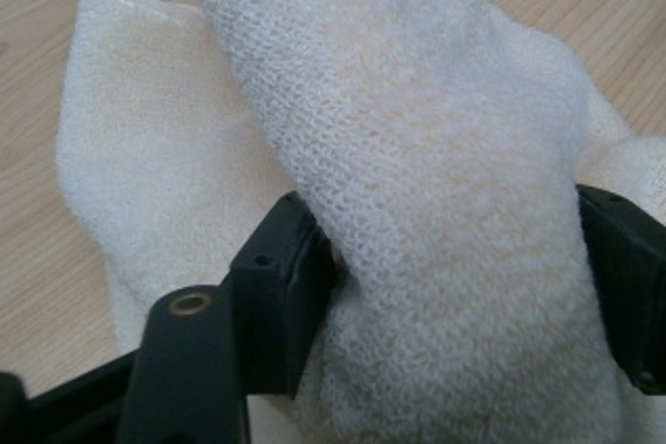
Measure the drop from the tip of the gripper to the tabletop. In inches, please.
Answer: Approximately 2.8 inches.
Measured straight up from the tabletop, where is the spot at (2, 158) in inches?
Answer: Approximately 0.0 inches.
